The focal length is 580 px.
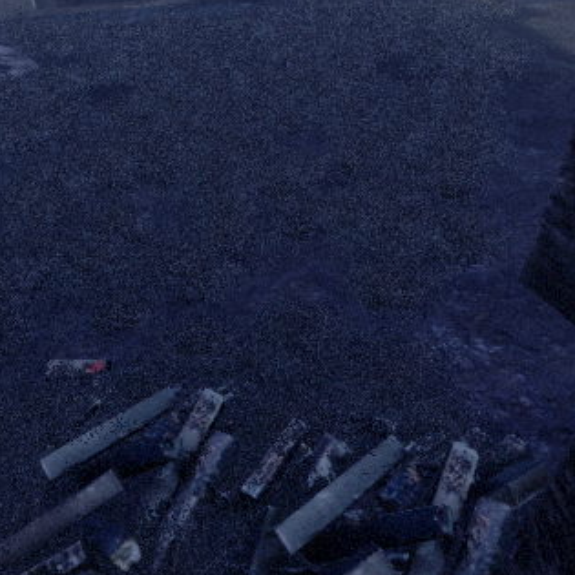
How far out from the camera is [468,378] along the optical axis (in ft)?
18.7

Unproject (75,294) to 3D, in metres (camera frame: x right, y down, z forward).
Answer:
(-2.42, 0.10, 6.42)

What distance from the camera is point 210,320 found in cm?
598

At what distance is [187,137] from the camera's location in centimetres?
973

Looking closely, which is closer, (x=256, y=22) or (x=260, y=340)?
(x=260, y=340)

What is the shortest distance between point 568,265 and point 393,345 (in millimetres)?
2054

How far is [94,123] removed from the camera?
10557mm

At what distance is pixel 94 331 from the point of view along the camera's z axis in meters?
6.06

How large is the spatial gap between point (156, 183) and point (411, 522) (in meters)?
6.42

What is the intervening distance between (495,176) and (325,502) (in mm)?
6331

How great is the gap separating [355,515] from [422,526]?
0.70m

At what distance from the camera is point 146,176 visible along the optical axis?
29.6 feet

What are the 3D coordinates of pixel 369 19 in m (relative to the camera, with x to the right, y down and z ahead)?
(1.86, -6.37, 14.86)

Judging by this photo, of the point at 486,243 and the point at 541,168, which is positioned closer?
the point at 486,243

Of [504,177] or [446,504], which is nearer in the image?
[446,504]

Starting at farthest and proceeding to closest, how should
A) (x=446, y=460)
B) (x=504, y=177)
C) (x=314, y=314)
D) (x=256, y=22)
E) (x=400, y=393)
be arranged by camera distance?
1. (x=256, y=22)
2. (x=504, y=177)
3. (x=314, y=314)
4. (x=400, y=393)
5. (x=446, y=460)

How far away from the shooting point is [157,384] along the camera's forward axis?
17.3 feet

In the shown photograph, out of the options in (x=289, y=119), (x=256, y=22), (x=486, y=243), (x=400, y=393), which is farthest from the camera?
(x=256, y=22)

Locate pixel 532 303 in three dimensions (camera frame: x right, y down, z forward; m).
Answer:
(2.58, 0.21, 6.60)

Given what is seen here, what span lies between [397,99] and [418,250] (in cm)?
452

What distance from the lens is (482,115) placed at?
9769 mm

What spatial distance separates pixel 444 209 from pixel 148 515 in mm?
5093

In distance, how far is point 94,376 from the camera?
5327mm
